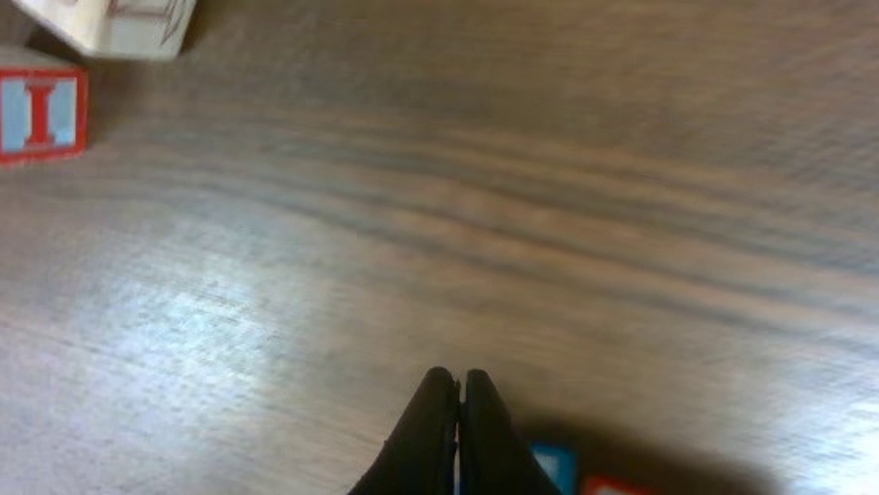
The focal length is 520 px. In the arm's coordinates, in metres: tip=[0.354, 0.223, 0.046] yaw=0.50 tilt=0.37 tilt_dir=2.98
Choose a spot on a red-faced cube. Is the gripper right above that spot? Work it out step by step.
Red-faced cube: at (15, 90)
Going straight down, the gripper lands at: (512, 291)
Gap right in the image ≈ -0.146 m
Gap up in the image ≈ 0.055 m
Image right, in the arm's axes = (cos(yaw), sin(yaw)) = (cos(0.50), sin(0.50)) = (0.878, 0.479)
Image up, in the arm's axes = (-sin(yaw), cos(yaw)) = (-0.479, 0.878)
Move = gap right · image right + gap up · image up = -0.146 · (0.878, 0.479) + 0.055 · (-0.479, 0.878) = (-0.155, -0.022) m
Target = tip + move = (0.354, 0.223) + (-0.155, -0.022) = (0.199, 0.201) m
Distance to move = √((-0.155)² + (-0.022)²) = 0.157 m
Lined up (within 0.02 m)? 0.157 ≥ 0.02, so no
